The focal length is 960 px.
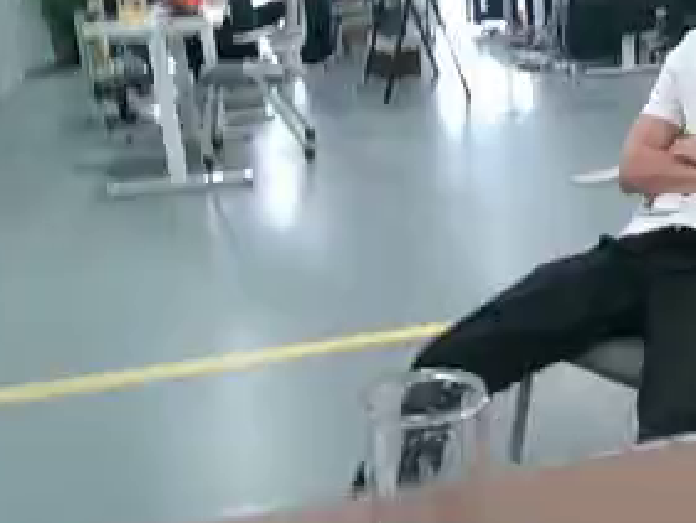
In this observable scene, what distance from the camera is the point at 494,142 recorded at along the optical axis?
5071 mm

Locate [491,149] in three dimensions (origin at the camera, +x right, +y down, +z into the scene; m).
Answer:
(0.743, -0.574, 4.905)

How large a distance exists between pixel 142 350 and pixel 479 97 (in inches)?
147.53

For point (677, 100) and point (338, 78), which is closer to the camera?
point (677, 100)

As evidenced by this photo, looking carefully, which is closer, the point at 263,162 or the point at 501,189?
the point at 501,189

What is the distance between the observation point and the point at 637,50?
6.69 meters

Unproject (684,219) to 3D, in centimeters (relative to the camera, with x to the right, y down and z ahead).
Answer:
(58.0, -7.4, 159.4)

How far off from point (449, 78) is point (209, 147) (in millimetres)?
2407

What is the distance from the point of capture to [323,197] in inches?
172.31

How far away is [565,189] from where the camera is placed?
13.619 ft

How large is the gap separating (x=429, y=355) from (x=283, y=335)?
1455 mm

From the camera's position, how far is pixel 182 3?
4.87 meters

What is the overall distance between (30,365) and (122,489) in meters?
0.83

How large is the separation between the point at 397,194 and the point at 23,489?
2.37 metres

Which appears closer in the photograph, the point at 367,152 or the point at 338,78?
the point at 367,152

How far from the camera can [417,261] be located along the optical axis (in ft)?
11.43

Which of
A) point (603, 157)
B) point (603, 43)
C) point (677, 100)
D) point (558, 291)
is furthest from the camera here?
point (603, 43)

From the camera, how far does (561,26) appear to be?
6.73 metres

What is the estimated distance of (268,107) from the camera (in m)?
6.39

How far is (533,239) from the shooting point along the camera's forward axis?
11.818 ft

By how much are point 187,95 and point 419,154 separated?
4.137 ft

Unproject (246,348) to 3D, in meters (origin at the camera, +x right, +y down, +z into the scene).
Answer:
(-0.291, 0.259, 2.925)

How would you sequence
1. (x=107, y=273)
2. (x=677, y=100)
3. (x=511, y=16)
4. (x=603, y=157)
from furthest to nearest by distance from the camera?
(x=511, y=16) > (x=603, y=157) > (x=107, y=273) > (x=677, y=100)
